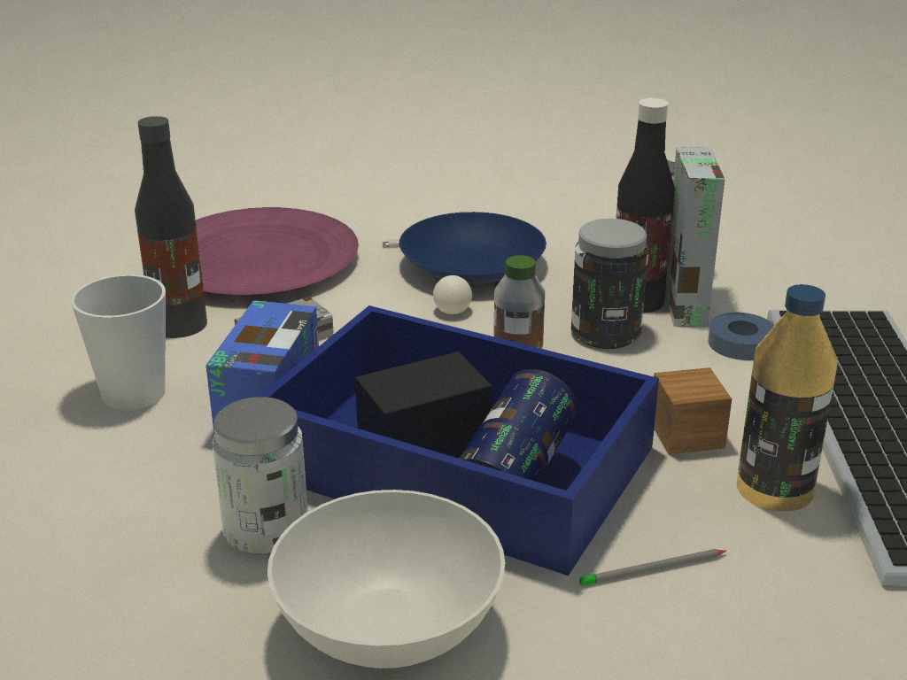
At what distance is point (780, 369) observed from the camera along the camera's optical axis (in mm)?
981

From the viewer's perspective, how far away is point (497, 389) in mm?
1168

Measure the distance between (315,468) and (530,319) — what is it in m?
0.290

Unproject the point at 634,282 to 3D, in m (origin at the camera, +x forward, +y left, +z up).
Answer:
(1.243, -0.184, 0.058)

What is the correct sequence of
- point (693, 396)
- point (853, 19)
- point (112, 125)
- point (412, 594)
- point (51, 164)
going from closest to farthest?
point (412, 594), point (693, 396), point (51, 164), point (112, 125), point (853, 19)

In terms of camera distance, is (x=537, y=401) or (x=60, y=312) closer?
(x=537, y=401)

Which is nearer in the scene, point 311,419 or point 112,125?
point 311,419

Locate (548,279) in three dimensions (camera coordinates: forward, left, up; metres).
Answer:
(1.421, -0.111, 0.071)

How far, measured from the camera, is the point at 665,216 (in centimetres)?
129.8

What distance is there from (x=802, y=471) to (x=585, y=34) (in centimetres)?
144.8

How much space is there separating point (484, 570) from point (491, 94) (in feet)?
4.010

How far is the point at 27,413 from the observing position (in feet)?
3.856

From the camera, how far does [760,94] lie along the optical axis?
6.553ft

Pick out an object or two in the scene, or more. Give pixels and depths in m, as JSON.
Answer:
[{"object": "jar", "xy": [609, 283], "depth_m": 1.237}, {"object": "box", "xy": [693, 235], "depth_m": 1.269}]

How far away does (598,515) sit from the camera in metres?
1.010

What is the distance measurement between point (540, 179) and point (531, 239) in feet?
0.815

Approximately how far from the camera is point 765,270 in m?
1.440

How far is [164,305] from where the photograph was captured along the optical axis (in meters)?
1.157
